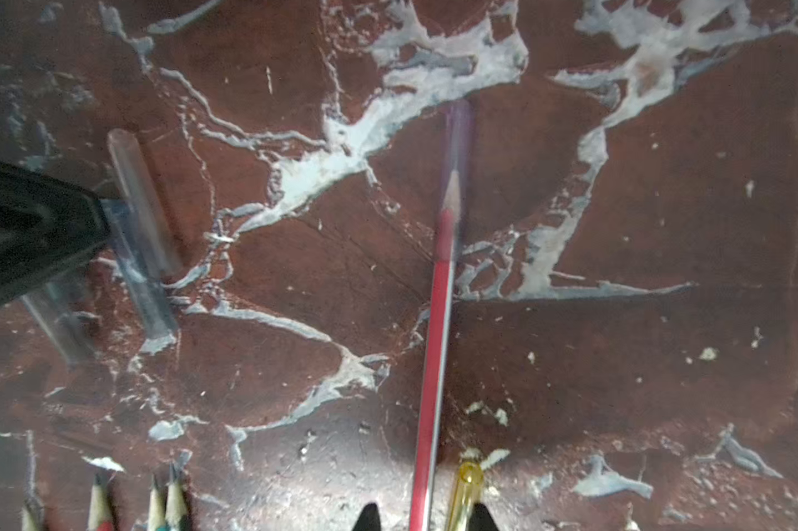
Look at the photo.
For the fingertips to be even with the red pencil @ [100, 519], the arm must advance 26 millimeters.
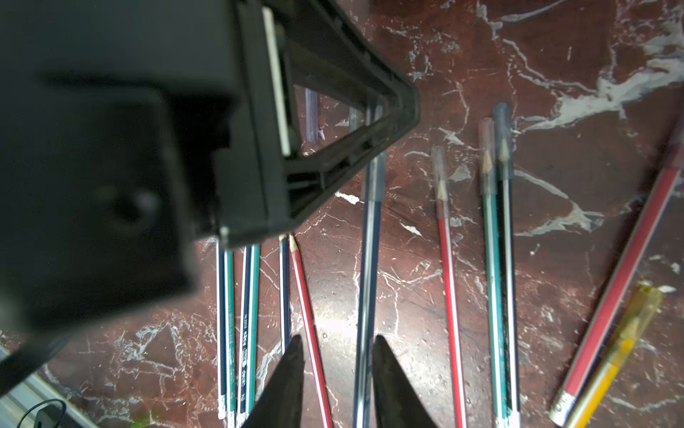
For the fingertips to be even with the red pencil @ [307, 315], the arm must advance 75 millimeters.
